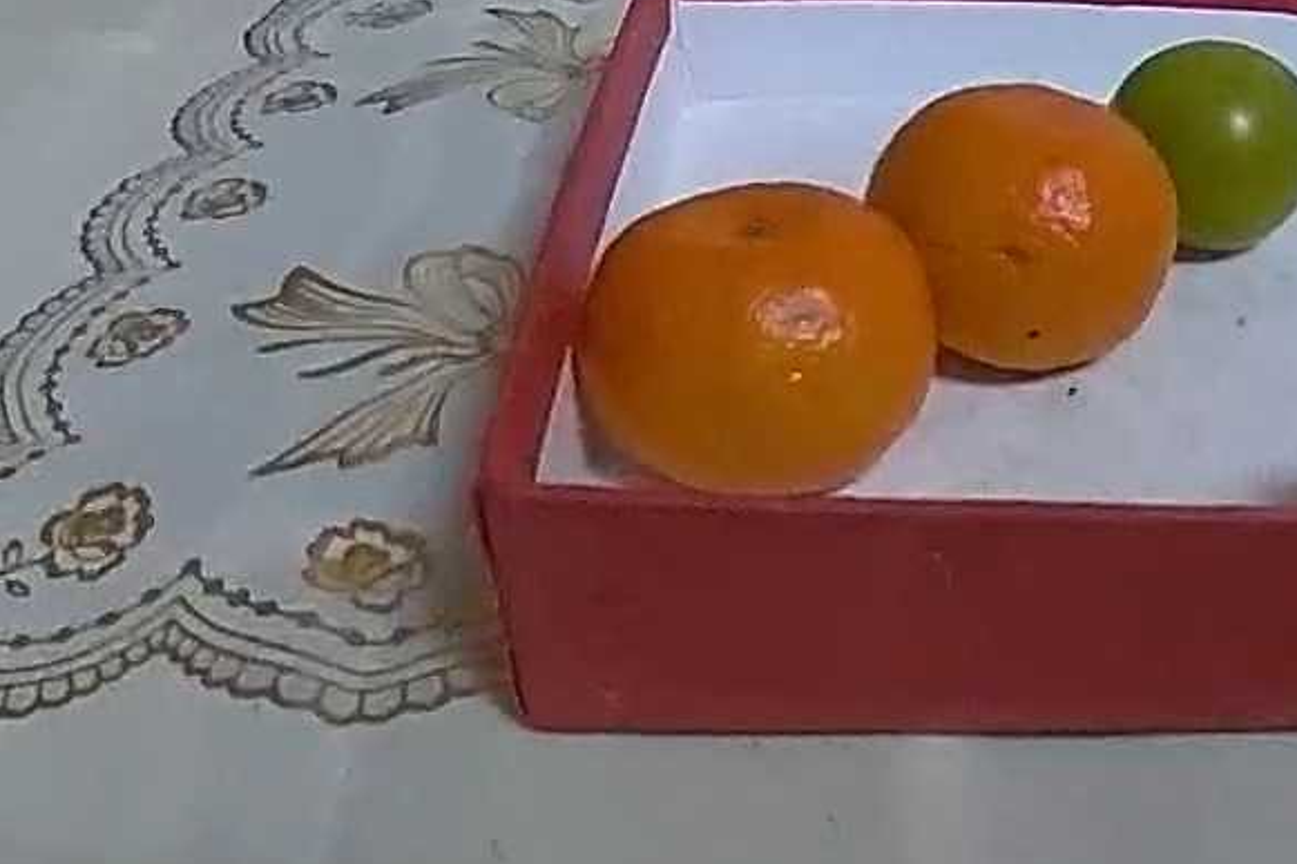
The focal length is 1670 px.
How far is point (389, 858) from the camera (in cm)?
17.0
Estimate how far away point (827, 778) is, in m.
0.18
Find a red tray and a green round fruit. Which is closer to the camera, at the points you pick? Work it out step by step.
Red tray: at (1168, 539), depth ~ 16.5 cm
Green round fruit: at (1231, 114), depth ~ 25.2 cm
Compare the depths: 16.5 < 25.2
Closer to the camera: red tray
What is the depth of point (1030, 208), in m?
0.22
